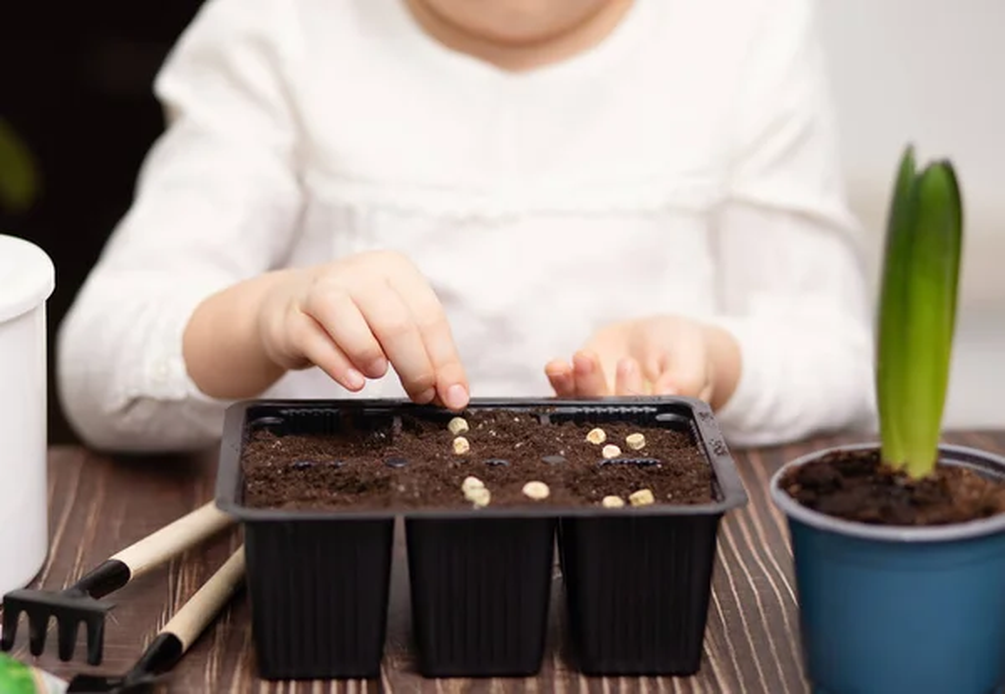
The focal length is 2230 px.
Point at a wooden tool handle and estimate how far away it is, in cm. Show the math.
Pixel: (173, 540)
Edges: (124, 564), (225, 513)
Span in pixels = √((225 − 124)² + (564 − 513)²) = 113 px
Actual span ≈ 4.4 cm
Distance = focal length × actual span ÷ span in pixels = 2230 × 4.4 ÷ 113 = 86.8 cm
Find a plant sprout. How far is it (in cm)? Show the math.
Pixel: (917, 314)
Edges: (910, 475), (913, 150)
Span in pixels = √((913 − 910)² + (475 − 150)²) = 325 px
Actual span ≈ 10.9 cm
Distance = focal length × actual span ÷ span in pixels = 2230 × 10.9 ÷ 325 = 74.8 cm
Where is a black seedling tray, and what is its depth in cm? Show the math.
Pixel: (478, 559)
Edges: (247, 559), (714, 559)
Span in pixels = 714 − 247 = 467 px
Actual span ≈ 16.5 cm
Distance = focal length × actual span ÷ span in pixels = 2230 × 16.5 ÷ 467 = 78.8 cm
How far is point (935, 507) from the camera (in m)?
0.749
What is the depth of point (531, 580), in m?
0.788
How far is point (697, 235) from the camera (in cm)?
115.2
